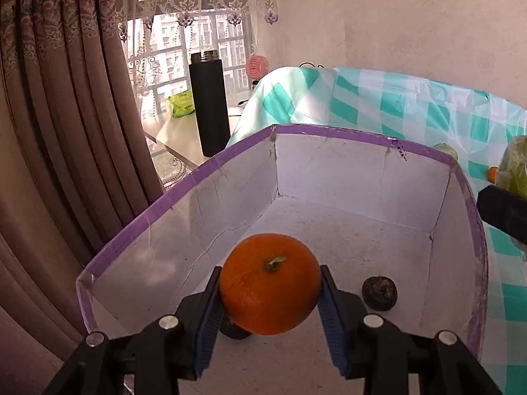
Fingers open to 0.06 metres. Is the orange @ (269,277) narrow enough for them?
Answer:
Yes.
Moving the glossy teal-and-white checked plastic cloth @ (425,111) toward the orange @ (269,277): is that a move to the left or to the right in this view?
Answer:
Left.
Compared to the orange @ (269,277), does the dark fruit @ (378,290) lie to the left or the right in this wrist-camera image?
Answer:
Right.
